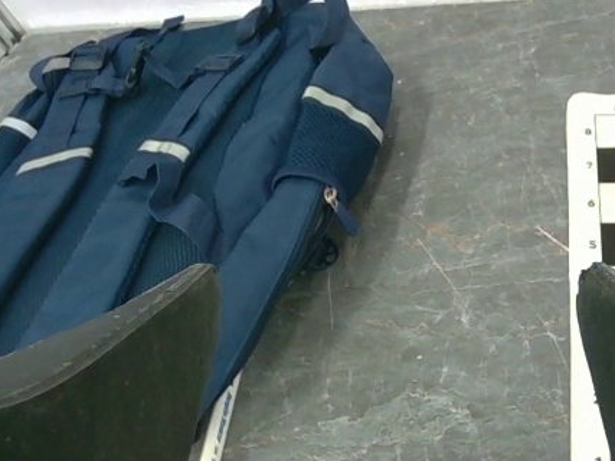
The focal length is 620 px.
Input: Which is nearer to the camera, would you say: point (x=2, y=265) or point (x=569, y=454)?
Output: Point (x=569, y=454)
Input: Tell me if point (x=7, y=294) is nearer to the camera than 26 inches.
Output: Yes
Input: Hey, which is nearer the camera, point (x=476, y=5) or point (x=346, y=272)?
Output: Point (x=346, y=272)
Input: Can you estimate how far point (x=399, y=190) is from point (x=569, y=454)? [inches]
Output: 9 inches
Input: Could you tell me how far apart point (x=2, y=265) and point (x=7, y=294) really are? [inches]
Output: 1 inch
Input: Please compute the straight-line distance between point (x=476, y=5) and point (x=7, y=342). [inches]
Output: 20 inches
